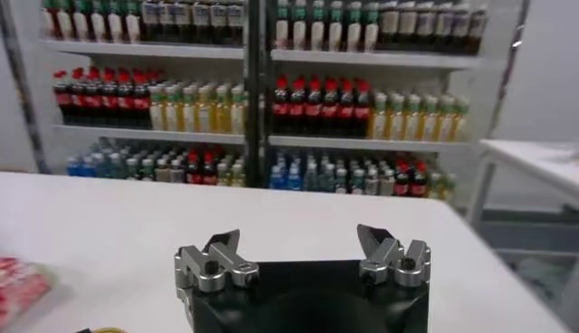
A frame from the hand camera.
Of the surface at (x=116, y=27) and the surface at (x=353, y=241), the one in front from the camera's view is the surface at (x=353, y=241).
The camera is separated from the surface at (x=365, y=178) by 135 cm.
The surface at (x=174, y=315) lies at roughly 33 cm from the camera.
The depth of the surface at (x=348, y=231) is 50 cm.
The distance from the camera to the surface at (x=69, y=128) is 134 cm.
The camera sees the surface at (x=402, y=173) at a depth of 135 cm.
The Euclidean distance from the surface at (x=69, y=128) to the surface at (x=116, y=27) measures 50 cm.
